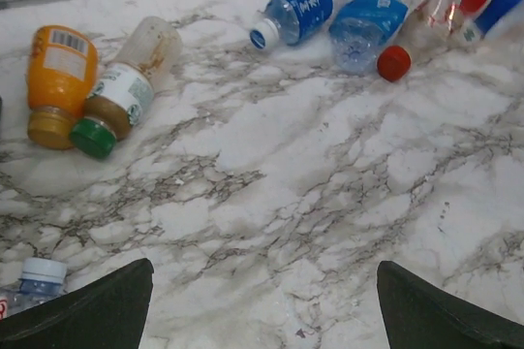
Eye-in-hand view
Question: In a right-to-left scan of the image, is the orange bottle at (61, 77) met before or after the midpoint?
Answer: After

Question: If I pad the canvas so the orange bottle at (61, 77) ends up centred, which side needs the extra padding, right or left?
Answer: Left

Question: Which vertical line of a 3x3 composition grid lies closer to the blue-capped bottle at (365, 25): right or left?
Answer: Right

